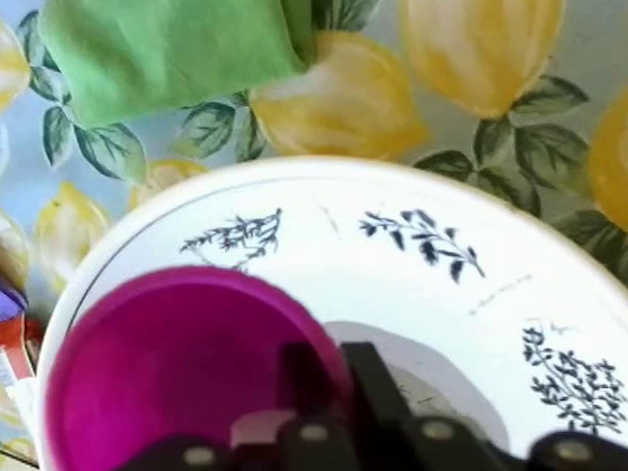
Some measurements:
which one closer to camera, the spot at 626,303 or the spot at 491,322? the spot at 626,303
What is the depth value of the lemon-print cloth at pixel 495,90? roughly 38.3 centimeters
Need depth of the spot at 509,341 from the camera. roughly 39.0 centimeters
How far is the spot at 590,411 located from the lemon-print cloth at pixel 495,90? roughly 14.8 centimeters
